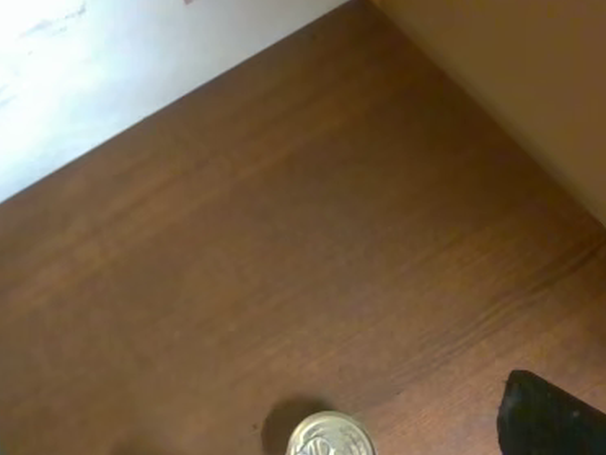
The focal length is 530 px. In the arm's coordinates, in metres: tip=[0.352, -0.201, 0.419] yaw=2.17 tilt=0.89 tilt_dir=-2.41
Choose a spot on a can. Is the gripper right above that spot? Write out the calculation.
Can: at (329, 454)
Going straight down, the gripper lands at: (306, 448)
Gap right in the picture ≈ 0.020 m
Gap up in the picture ≈ -0.005 m
Picture right, in the arm's axes = (cos(yaw), sin(yaw)) = (cos(2.17), sin(2.17)) = (-0.564, 0.826)
Picture up, in the arm's axes = (-sin(yaw), cos(yaw)) = (-0.826, -0.564)
Move = gap right · picture right + gap up · picture up = 0.020 · (-0.564, 0.826) + (-0.005) · (-0.826, -0.564) = (-0.007, 0.019) m
Goal = tip + move = (0.352, -0.201) + (-0.007, 0.019) = (0.345, -0.182) m
Distance to move = √((-0.007)² + 0.019²) = 0.02025 m
Lined up (within 0.02 m)? 0.02025 ≥ 0.02, so no
